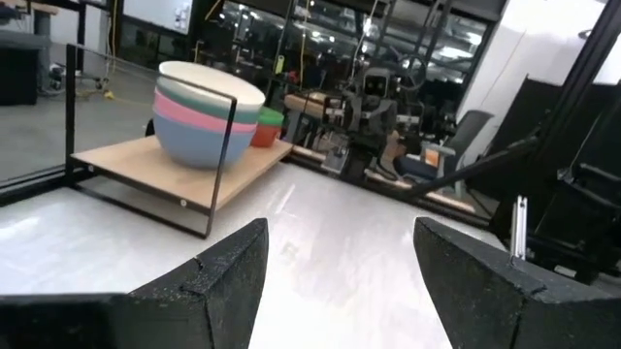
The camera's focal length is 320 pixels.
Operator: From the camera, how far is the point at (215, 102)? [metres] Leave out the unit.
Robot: 0.39
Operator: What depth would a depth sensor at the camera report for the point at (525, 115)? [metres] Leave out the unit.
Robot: 3.76
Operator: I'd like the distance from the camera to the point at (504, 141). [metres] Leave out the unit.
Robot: 3.88
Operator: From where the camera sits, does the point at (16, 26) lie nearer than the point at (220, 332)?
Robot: No.
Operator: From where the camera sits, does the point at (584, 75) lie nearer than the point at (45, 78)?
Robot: Yes.
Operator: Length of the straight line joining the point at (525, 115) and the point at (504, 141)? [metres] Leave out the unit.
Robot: 0.37
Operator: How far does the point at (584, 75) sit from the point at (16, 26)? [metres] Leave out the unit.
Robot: 4.30
